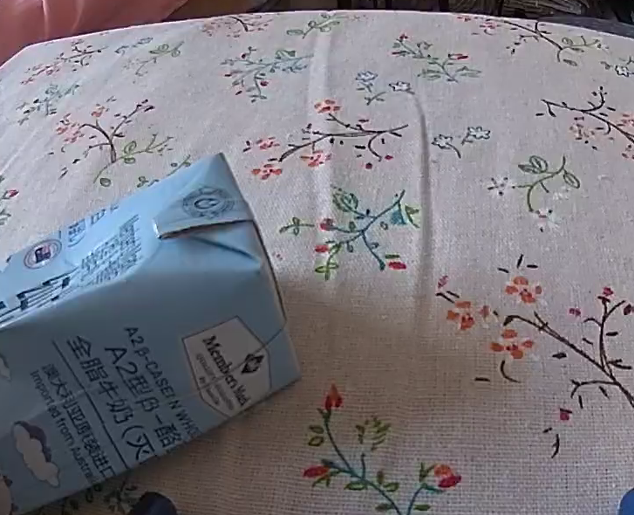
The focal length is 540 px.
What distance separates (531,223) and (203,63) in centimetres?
18.8

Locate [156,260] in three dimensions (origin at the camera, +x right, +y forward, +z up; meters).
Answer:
(-0.031, 0.101, 0.000)

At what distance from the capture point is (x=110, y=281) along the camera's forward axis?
0.10m

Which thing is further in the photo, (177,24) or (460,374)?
(177,24)

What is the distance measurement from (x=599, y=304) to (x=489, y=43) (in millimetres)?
166

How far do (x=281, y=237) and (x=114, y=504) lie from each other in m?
0.09

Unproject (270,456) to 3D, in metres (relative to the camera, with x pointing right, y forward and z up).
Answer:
(-0.012, 0.118, -0.046)

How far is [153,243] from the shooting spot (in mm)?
105

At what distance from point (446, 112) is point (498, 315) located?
102 millimetres

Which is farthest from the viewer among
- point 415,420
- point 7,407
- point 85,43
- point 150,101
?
point 85,43

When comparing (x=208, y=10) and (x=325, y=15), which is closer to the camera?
(x=325, y=15)

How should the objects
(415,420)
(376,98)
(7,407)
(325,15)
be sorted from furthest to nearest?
(325,15)
(376,98)
(415,420)
(7,407)

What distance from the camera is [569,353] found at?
0.12 m

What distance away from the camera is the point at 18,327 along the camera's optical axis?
9.8cm

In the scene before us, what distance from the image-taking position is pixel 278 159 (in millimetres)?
197

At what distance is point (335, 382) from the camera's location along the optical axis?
129mm

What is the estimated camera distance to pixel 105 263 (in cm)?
10.7

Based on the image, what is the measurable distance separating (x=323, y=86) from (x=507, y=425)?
6.63 inches

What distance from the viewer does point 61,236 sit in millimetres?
126

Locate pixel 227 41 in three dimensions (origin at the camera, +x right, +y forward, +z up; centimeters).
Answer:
(-5.2, 28.0, 12.1)

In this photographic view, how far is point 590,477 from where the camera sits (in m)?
0.10

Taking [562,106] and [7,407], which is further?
[562,106]

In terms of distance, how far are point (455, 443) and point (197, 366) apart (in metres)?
0.06
